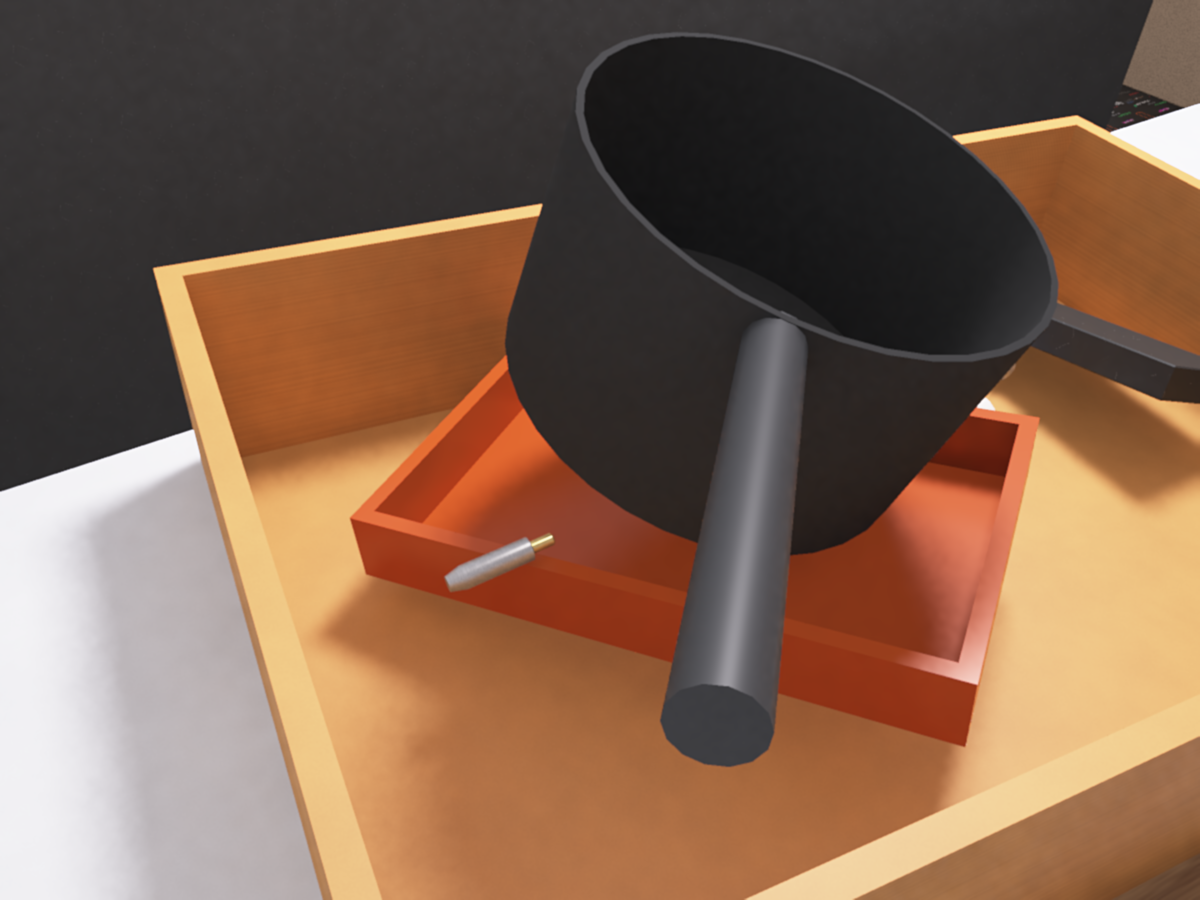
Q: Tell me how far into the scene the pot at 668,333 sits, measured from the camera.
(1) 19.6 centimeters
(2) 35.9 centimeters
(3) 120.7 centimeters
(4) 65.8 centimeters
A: (2)
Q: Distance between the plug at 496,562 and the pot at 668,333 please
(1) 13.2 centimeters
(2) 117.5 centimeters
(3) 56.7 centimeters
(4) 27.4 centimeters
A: (1)
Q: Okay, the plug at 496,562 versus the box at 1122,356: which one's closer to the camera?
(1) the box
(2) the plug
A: (2)
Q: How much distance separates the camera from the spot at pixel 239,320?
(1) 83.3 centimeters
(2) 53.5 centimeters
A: (2)
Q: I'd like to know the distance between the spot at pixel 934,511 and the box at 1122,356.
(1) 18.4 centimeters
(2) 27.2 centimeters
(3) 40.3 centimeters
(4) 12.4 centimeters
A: (1)
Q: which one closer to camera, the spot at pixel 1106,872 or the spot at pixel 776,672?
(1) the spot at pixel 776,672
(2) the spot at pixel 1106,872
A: (1)
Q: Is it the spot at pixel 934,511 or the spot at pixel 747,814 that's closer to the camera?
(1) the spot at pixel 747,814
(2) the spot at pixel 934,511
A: (1)
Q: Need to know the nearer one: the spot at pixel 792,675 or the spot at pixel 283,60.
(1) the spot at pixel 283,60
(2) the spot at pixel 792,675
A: (2)
